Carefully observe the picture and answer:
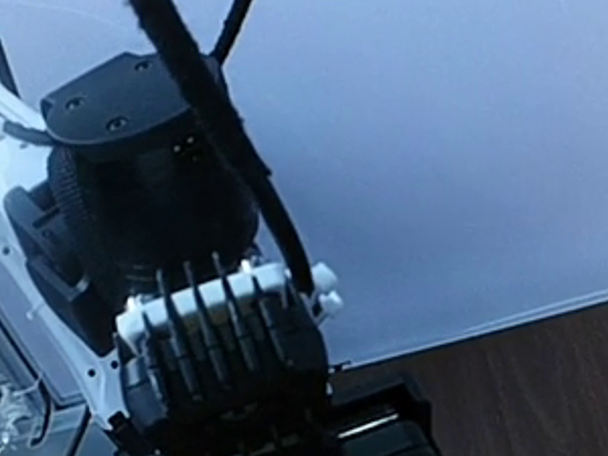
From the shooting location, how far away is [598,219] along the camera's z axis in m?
0.661

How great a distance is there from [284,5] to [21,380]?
0.524m

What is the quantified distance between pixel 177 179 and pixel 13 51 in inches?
18.39

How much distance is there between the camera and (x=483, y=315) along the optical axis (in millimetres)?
715

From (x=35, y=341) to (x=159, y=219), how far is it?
0.620m

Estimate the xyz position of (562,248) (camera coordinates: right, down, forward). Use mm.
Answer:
(266, 18, 678)

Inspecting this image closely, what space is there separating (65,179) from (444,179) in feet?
1.602

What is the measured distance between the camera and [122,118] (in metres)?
0.196

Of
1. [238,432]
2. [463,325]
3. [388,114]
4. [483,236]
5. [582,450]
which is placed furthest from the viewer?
[463,325]

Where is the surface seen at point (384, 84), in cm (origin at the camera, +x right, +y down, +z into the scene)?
(6.9, -12.8, 59.9)

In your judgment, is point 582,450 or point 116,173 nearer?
point 116,173

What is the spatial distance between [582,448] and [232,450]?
43.1 centimetres

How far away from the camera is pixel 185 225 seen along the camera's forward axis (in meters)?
0.204

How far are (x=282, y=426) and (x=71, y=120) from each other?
110 millimetres

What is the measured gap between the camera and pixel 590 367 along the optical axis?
57.4 centimetres

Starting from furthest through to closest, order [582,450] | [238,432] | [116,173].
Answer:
[582,450], [116,173], [238,432]

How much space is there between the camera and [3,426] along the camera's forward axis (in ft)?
2.495

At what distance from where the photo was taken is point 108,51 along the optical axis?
0.583 meters

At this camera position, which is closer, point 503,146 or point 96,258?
point 96,258

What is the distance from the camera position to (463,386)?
0.615 meters

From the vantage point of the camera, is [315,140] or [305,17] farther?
[315,140]

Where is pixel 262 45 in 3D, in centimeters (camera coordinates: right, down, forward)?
(-3.8, -15.7, 58.3)

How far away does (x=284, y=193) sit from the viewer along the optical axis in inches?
25.54
